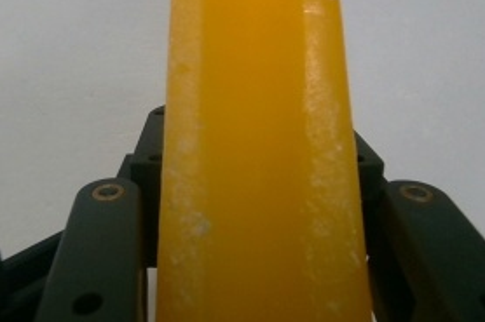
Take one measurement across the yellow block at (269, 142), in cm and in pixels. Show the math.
True size: about 3.8 cm
Edge pixels: (166, 142), (353, 142)
Apparent size = 353 - 166 = 187 px
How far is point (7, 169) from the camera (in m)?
0.143
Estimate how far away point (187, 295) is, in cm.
6.6
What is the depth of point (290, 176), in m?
0.072
